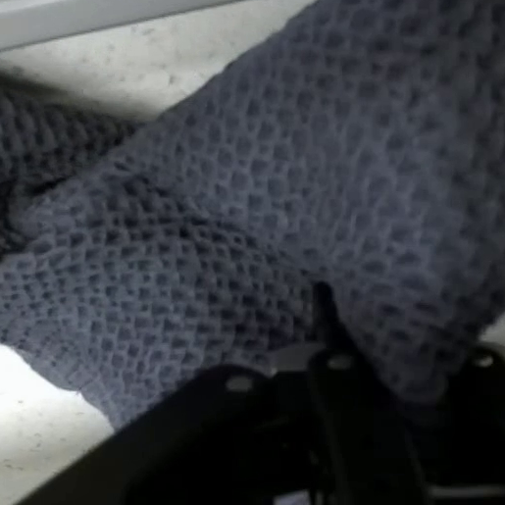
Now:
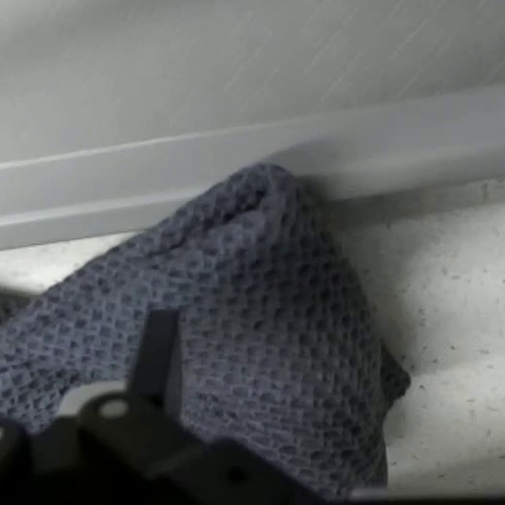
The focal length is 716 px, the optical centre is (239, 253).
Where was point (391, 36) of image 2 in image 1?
out of view
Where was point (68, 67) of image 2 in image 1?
out of view
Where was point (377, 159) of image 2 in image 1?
out of view
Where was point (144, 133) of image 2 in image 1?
out of view
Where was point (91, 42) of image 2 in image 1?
out of view
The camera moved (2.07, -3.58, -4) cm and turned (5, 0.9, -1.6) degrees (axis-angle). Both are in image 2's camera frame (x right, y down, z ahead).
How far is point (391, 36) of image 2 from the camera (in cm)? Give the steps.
Match in image 1: out of view, so can't triangulate
Estimated depth ≈ 19.0 cm
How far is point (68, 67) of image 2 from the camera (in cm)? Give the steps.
Match in image 1: out of view, so can't triangulate
Estimated depth ≈ 19.5 cm
